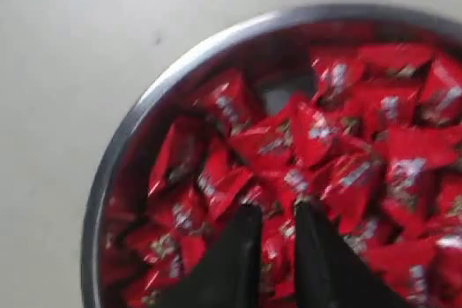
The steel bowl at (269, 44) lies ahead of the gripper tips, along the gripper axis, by 10 cm.
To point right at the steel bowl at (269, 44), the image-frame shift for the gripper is up.
